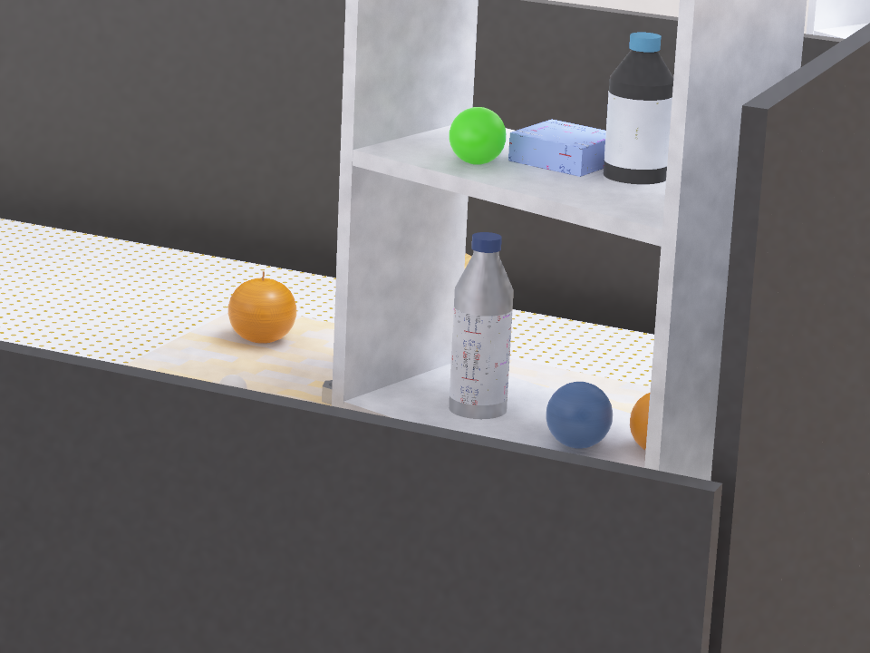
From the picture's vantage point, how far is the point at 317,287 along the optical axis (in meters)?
3.17

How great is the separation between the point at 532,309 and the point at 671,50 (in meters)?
0.37

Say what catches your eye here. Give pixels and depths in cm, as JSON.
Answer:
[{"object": "bottle", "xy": [481, 334], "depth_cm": 269.4}]

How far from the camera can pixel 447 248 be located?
2831mm

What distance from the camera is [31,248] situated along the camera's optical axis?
327.6cm

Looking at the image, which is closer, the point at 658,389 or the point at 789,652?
the point at 789,652

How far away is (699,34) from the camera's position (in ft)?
7.83

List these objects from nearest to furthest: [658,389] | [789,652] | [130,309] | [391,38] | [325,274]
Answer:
[789,652]
[658,389]
[391,38]
[130,309]
[325,274]

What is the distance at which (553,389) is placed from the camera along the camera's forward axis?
111.01 inches

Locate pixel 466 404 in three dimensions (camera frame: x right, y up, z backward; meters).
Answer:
(0.032, -0.080, -2.721)

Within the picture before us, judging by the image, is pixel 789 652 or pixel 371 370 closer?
pixel 789 652

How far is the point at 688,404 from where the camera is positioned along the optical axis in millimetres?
2523

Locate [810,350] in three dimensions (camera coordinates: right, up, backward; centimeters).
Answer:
(31.3, -2.0, -221.6)

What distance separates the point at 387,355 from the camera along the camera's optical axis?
2.79 meters

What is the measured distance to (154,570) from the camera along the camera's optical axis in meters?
2.25

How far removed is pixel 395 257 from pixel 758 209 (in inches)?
32.23

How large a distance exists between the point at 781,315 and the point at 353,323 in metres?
0.72

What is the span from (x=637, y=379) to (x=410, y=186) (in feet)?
1.17
